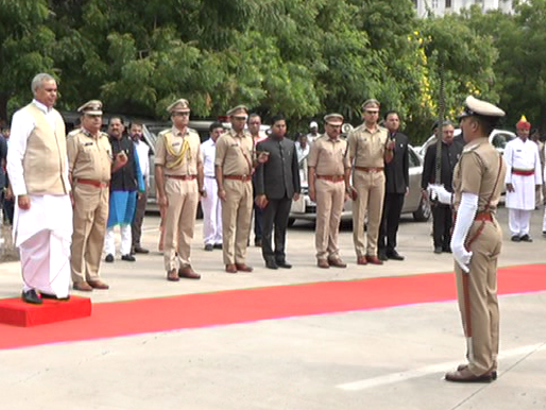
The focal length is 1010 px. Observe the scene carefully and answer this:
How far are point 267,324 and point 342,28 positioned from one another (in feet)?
81.2

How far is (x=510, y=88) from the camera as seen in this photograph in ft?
180

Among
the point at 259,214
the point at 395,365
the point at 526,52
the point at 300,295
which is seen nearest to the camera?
the point at 395,365

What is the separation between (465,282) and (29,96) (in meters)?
15.9

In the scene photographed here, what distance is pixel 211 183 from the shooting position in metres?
15.1

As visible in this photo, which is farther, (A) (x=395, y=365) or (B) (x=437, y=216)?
(B) (x=437, y=216)

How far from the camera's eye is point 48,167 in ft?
28.2

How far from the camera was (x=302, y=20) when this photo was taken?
27.8 metres

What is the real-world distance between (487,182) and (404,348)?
1.69 metres

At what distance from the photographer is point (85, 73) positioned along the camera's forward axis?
2108 centimetres

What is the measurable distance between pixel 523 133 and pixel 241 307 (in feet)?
27.9

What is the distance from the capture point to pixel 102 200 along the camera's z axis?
10547 mm

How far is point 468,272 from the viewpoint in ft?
22.0

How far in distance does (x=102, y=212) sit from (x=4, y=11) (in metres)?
10.7

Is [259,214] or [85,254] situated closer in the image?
[85,254]

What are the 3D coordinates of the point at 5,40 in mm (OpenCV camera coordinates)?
(-5372, -3303, 20176)

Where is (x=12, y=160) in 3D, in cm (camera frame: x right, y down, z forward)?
(-221, -37, 848)

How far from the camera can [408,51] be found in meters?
35.7

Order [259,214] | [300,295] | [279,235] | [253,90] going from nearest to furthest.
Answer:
[300,295]
[279,235]
[259,214]
[253,90]

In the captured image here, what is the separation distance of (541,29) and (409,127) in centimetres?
1809

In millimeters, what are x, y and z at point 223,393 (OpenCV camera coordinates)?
(-307, 1174, 6279)

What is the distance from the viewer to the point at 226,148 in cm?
1218

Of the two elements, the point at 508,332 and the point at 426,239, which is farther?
the point at 426,239
